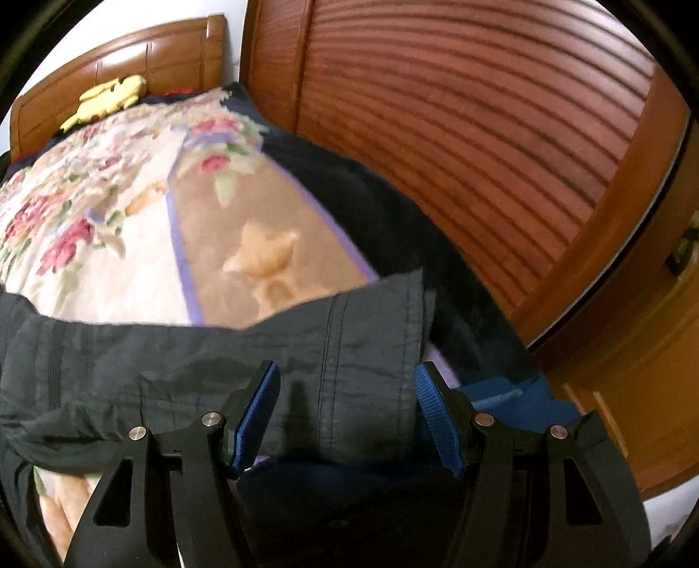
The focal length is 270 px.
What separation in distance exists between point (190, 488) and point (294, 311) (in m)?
0.122

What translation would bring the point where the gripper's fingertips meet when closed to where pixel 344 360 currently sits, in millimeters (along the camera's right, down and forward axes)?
(-2, -7, 5)

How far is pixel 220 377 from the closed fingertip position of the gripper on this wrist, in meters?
0.074

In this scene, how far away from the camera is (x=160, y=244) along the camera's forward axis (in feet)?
0.700

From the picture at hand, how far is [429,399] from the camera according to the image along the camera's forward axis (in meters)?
0.096

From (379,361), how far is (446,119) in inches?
12.41

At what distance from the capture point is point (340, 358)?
0.445 ft

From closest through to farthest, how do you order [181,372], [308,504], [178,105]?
[308,504], [181,372], [178,105]

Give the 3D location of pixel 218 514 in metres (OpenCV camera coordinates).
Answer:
(-0.026, 0.044, 0.039)

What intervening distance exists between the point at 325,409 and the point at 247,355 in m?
0.056

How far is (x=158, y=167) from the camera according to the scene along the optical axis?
0.296 metres

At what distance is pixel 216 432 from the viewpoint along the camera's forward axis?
0.217 ft

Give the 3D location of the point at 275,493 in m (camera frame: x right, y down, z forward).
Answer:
(-0.033, 0.090, 0.102)

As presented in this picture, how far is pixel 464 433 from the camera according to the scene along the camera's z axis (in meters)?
0.068

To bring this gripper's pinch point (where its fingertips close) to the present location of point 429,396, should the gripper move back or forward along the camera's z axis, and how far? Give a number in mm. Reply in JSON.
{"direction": "back", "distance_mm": 33}

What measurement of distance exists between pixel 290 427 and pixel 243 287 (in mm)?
106

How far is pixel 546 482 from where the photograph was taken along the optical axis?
44 mm

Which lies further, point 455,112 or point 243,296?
point 455,112

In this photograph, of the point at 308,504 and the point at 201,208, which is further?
the point at 201,208

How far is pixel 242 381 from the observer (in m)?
0.140

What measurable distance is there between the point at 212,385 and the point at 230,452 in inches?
3.53

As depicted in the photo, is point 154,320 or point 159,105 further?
point 159,105

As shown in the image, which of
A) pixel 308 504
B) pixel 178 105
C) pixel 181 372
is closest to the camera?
pixel 308 504

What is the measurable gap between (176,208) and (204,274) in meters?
0.113

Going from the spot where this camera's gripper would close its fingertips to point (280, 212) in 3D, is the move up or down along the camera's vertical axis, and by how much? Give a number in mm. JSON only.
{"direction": "up", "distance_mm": 111}

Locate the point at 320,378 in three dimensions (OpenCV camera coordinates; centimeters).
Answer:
(-1.3, 3.9, 13.2)

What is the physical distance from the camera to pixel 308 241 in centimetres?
20.5
